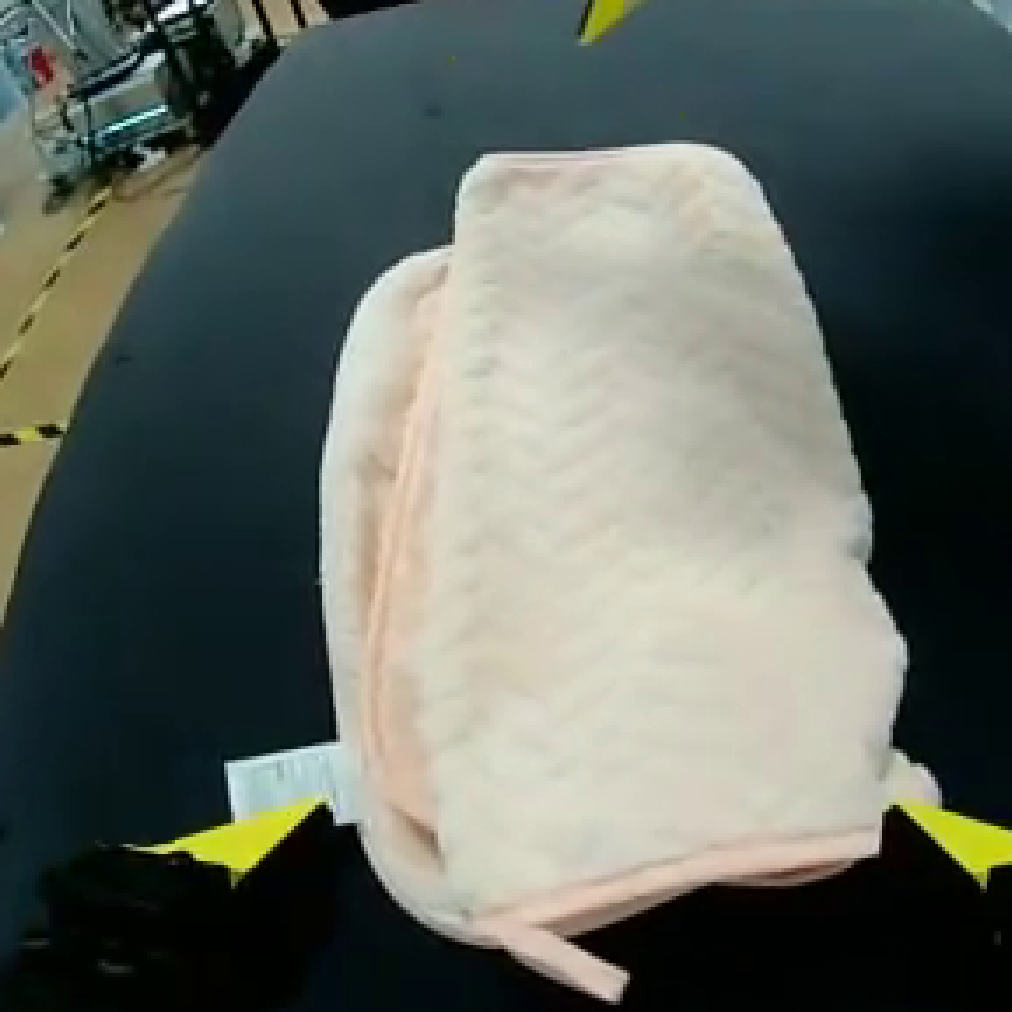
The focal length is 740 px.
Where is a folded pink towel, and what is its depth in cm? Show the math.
Location: (621, 544)
Endpoints: (327, 636), (866, 498)
Apparent size = sqrt((866 - 327)**2 + (636 - 498)**2) = 556 px
Real size ~ 19.7 cm
Distance = focal length * real size / apparent size = 740 * 19.7 / 556 = 26.2 cm
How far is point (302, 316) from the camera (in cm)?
35.6
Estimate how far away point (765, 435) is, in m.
0.262
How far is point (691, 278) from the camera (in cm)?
30.1
